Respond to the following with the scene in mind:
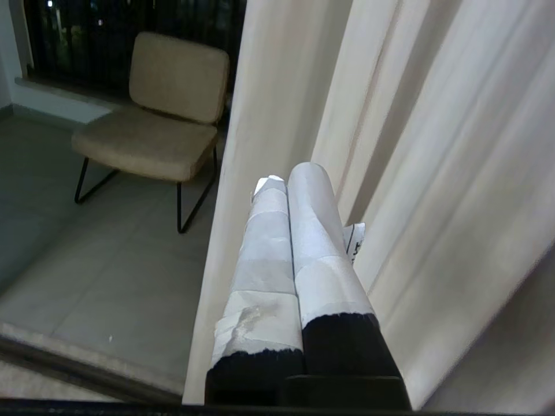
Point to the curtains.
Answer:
[463,173]

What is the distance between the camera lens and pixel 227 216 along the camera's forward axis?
55.4 centimetres

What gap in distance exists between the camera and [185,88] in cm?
197.8

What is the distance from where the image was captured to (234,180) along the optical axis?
20.52 inches

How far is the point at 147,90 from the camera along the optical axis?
6.569 feet
